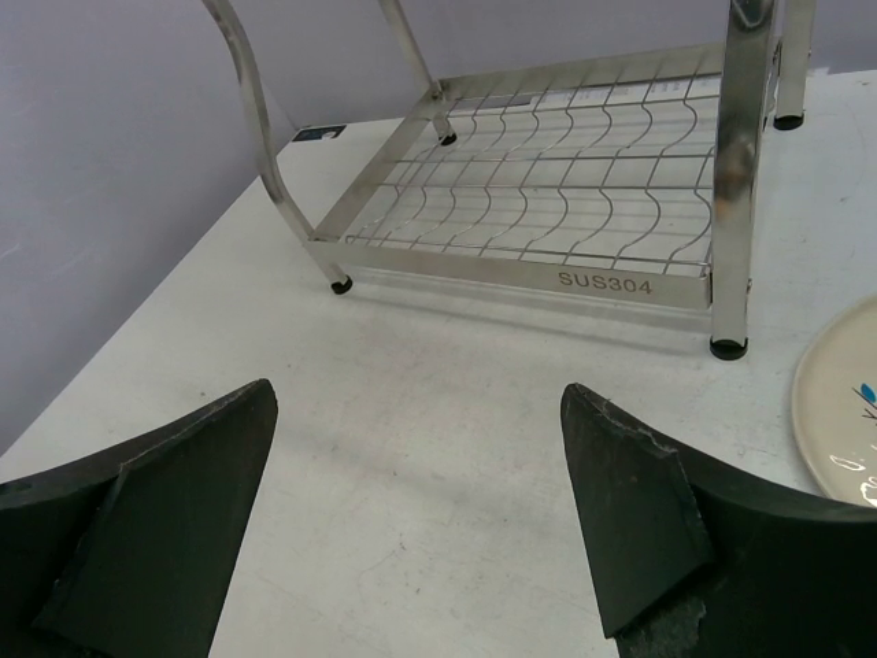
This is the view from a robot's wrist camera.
the round cream plate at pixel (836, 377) left/right of gripper: right
fingers to the round cream plate forward along the approach axis: 10.4 cm
